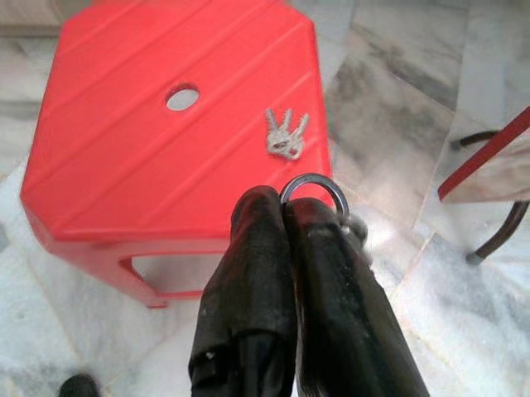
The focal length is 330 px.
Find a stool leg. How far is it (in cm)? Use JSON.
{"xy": [475, 258], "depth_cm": 70.0}
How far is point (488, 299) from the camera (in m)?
0.679
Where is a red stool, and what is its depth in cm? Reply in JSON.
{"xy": [133, 177], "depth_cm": 28.5}
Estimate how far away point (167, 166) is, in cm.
28.8
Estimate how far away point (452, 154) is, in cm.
79.9
